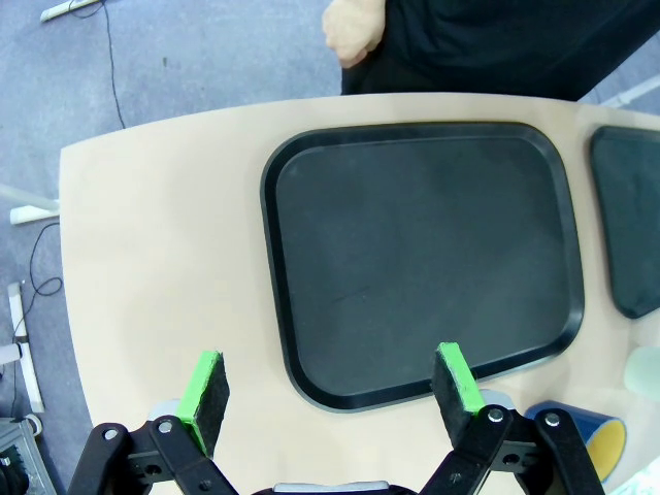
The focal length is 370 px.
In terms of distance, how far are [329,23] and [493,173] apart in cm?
29.4

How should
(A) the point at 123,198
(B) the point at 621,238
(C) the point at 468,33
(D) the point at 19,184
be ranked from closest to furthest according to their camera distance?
(A) the point at 123,198, (C) the point at 468,33, (B) the point at 621,238, (D) the point at 19,184

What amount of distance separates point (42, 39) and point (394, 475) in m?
2.003

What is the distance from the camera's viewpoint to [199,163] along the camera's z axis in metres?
0.337

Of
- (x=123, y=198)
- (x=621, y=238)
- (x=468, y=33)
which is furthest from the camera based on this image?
(x=621, y=238)

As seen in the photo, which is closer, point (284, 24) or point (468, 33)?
point (468, 33)

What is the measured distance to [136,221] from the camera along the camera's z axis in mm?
326

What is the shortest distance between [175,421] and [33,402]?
1575mm

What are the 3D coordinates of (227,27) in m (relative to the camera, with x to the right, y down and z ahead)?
(-0.394, -0.876, 1.224)

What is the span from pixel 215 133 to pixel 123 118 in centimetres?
110.8

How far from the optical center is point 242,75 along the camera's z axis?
1.218 meters

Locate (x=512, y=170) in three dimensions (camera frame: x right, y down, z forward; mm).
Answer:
(203, -92, 374)

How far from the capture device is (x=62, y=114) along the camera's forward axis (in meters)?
1.130

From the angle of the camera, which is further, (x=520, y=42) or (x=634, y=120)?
(x=634, y=120)

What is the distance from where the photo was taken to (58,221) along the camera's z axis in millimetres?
1132

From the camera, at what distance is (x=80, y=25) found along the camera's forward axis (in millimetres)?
1156

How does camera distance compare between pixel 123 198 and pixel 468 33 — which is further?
pixel 468 33

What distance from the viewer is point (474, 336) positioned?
0.357 metres

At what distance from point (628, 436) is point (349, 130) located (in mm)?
597

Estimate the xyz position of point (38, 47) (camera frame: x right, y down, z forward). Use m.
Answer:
(-1.322, -0.937, 1.124)

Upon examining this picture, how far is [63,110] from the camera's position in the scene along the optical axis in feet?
3.714

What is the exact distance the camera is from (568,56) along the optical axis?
12.98 inches

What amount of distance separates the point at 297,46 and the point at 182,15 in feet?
1.670
